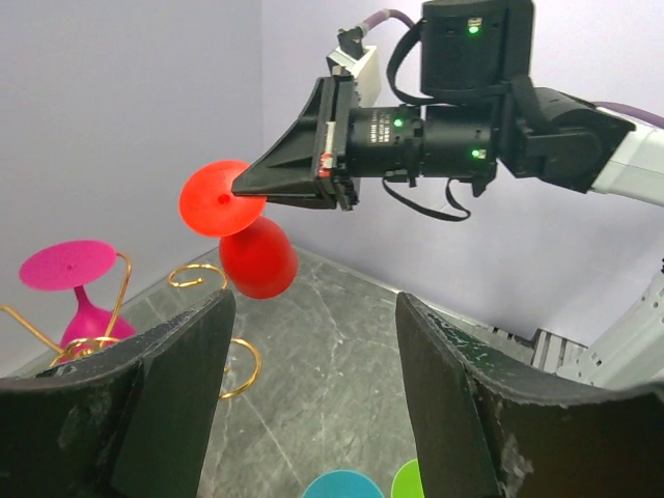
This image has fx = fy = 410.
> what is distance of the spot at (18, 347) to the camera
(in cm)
The depth is 65.8 cm.
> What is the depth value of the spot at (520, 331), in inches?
Depth: 33.0 in.
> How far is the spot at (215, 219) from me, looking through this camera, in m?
About 0.334 m.
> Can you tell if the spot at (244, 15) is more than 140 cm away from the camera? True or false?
False
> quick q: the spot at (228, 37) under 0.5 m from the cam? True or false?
False
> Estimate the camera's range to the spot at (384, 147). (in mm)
It's roughly 307 mm from the lens.
